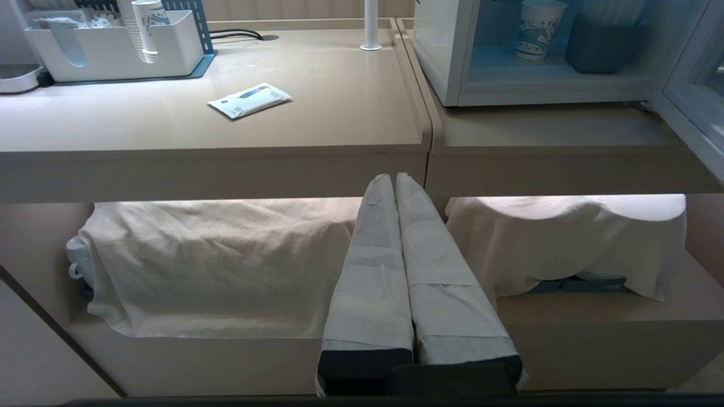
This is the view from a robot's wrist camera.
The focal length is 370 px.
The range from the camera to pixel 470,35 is 549 mm.
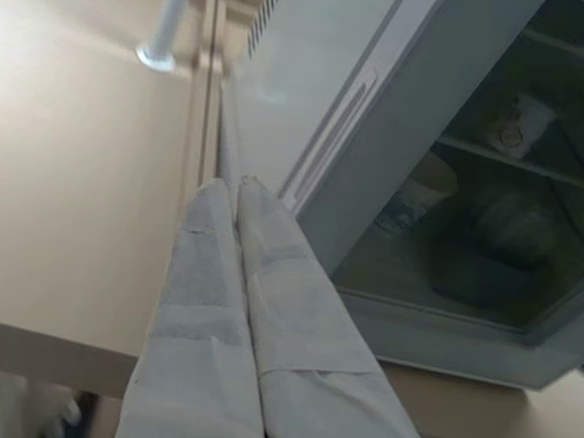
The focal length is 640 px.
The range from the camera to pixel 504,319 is 720 mm.
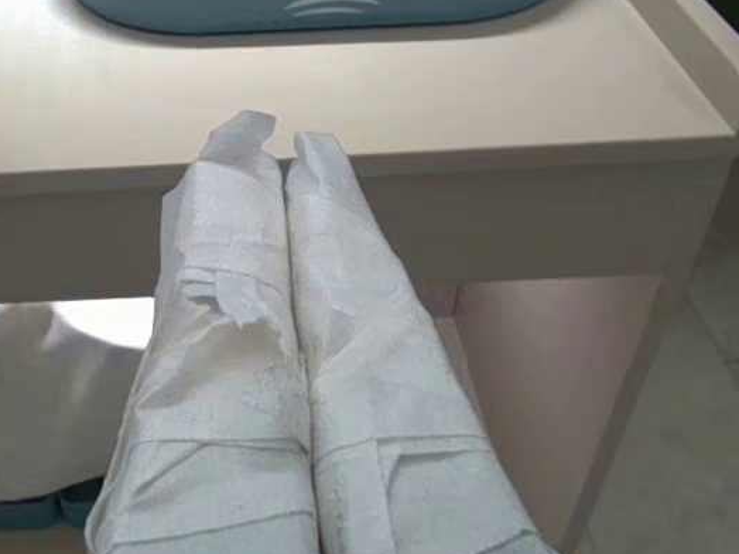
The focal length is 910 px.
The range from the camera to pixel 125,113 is 482 mm.
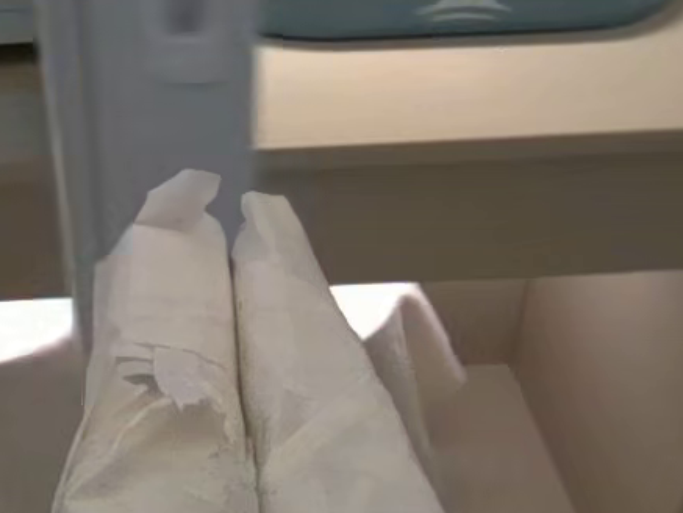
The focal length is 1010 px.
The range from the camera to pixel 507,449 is 1065 mm.
